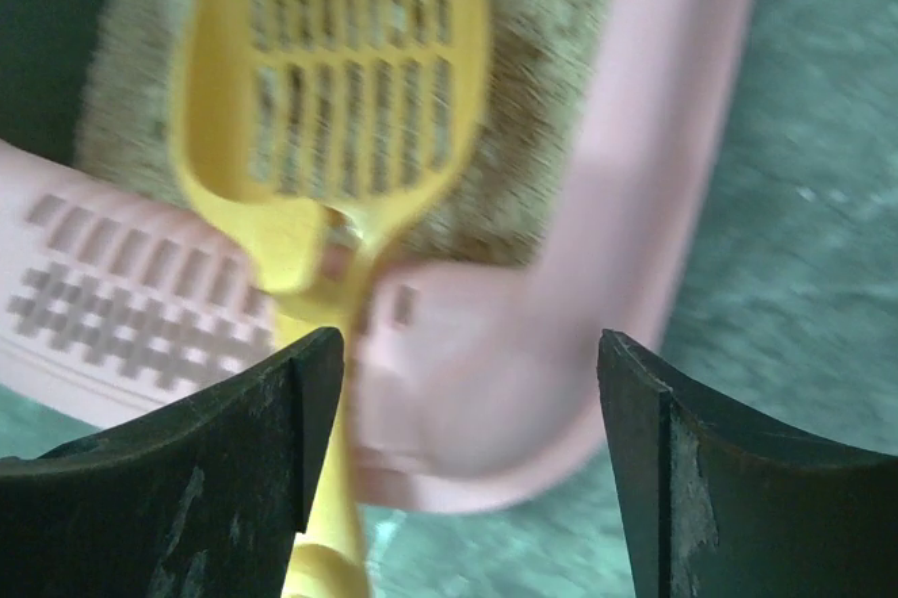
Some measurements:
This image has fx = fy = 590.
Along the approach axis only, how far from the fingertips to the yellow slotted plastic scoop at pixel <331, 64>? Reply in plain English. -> Ignoring sideways offset, the yellow slotted plastic scoop at pixel <331, 64> is ahead of the fingertips along the gripper's pointing direction by 118 millimeters.
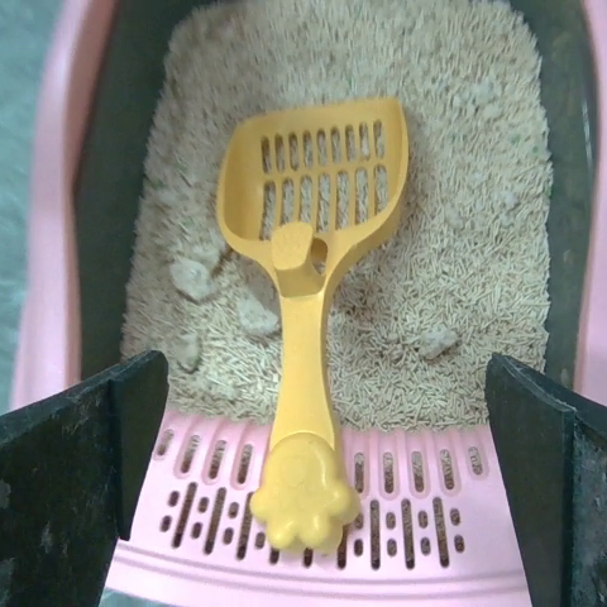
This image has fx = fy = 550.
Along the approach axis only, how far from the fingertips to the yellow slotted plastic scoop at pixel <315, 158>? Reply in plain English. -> Ignoring sideways offset, the yellow slotted plastic scoop at pixel <315, 158> is ahead of the fingertips along the gripper's pointing direction by 190 millimeters.
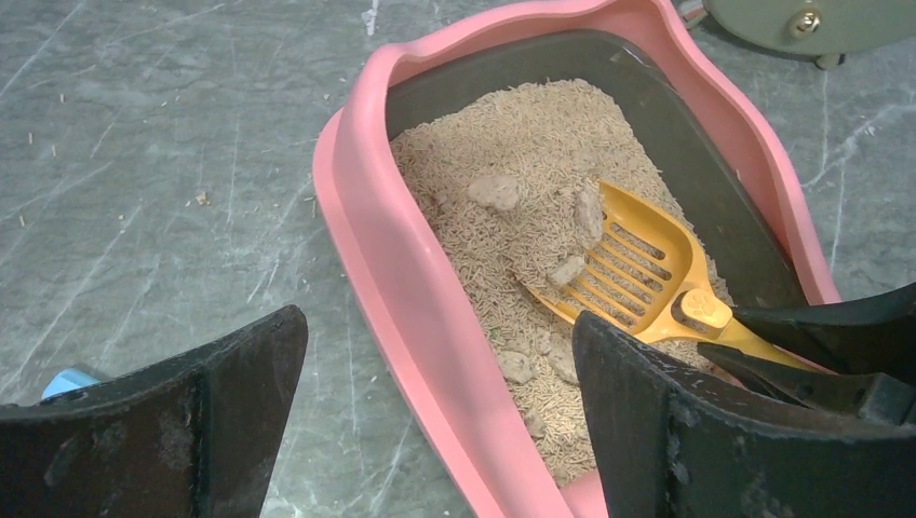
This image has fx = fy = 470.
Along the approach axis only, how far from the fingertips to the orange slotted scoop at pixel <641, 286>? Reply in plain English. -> Ignoring sideways offset, the orange slotted scoop at pixel <641, 286> is ahead of the fingertips along the gripper's pointing direction by 115 millimeters.
